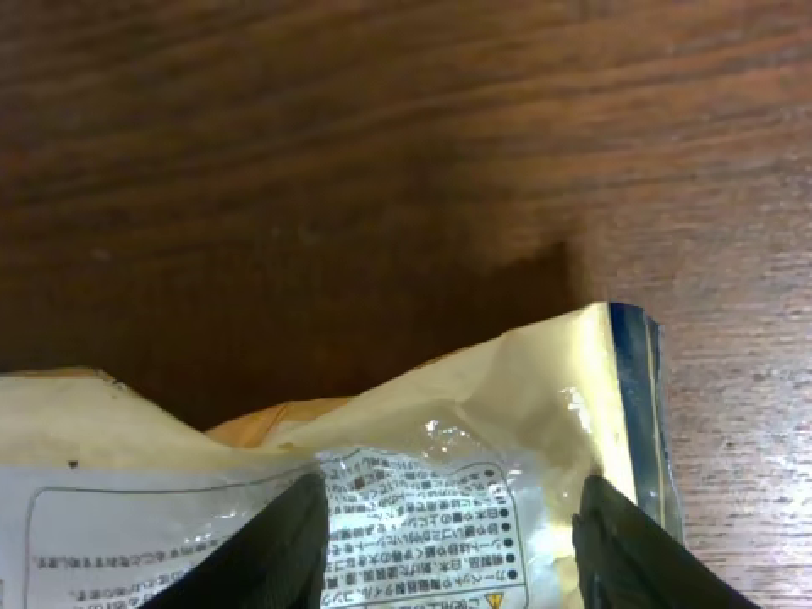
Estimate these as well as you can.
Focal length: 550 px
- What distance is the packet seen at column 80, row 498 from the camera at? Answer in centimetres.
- 9.9 centimetres
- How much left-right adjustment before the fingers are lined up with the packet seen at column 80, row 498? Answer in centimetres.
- 6.7 centimetres left
